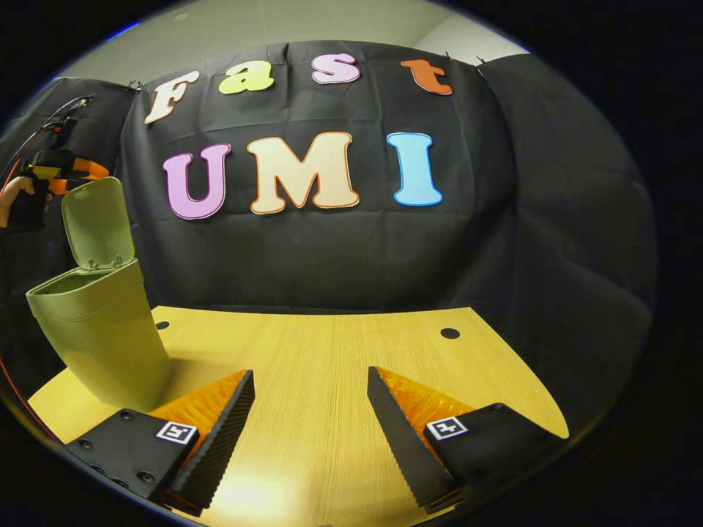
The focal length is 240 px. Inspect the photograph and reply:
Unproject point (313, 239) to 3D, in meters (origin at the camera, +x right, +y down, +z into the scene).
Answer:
(-0.124, -0.091, 0.786)

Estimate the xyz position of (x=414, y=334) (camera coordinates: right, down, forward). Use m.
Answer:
(0.171, 0.205, 0.595)

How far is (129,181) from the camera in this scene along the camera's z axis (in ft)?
2.22

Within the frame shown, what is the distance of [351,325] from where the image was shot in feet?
2.15

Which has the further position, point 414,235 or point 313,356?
point 414,235

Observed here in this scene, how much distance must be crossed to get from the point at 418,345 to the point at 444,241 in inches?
17.14

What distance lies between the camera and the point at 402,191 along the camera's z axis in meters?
0.76

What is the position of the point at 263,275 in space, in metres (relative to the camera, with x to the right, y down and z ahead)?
(-0.309, 0.044, 0.810)

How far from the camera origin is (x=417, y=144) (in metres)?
0.72

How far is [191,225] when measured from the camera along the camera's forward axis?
74.9 cm

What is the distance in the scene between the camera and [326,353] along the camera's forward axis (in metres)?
0.52

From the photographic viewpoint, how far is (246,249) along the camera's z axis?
2.568 ft

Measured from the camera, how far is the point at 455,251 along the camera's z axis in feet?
2.69

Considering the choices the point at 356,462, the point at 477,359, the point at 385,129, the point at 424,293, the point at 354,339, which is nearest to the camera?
the point at 356,462

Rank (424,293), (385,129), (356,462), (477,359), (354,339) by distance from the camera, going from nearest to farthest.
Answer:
(356,462)
(477,359)
(354,339)
(385,129)
(424,293)

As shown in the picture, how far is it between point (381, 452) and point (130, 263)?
0.53 metres

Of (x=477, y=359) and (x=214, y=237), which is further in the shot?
(x=214, y=237)

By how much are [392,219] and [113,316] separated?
784 mm

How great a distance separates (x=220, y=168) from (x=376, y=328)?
2.599 ft

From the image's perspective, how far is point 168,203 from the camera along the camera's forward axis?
28.41 inches

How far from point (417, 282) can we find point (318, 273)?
35.5 centimetres

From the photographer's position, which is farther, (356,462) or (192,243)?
(192,243)

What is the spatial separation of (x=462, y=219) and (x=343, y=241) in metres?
0.44
